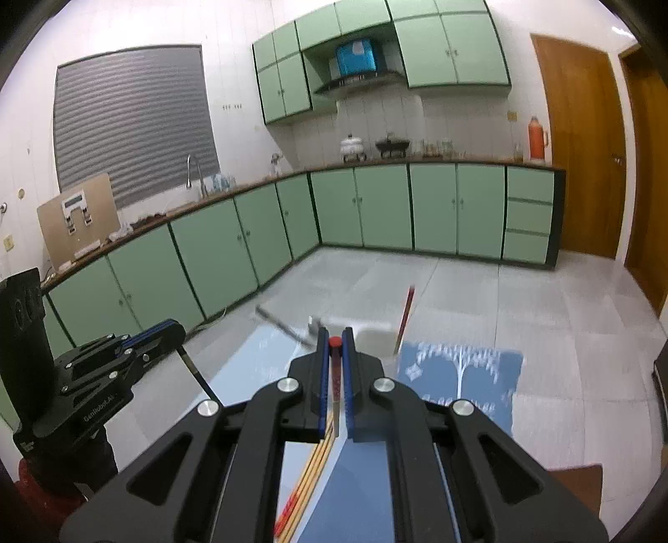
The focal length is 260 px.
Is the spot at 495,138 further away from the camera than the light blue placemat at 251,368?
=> yes
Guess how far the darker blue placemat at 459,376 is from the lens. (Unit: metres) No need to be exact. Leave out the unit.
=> 0.40
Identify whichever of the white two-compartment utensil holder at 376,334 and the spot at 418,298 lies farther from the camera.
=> spot at 418,298
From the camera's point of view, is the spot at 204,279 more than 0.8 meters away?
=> yes
